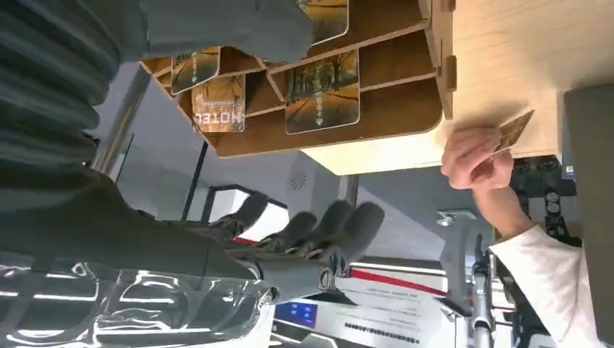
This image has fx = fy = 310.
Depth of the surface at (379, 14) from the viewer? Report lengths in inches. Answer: 6.2 in or so.
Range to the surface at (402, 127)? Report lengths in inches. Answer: It's roughly 7.2 in from the lens.
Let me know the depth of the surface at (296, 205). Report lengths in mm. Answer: The depth is 1412 mm.
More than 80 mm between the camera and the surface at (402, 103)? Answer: Yes.
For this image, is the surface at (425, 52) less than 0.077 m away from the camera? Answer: No.
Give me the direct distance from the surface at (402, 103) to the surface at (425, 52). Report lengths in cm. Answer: I'd say 3.3 cm.
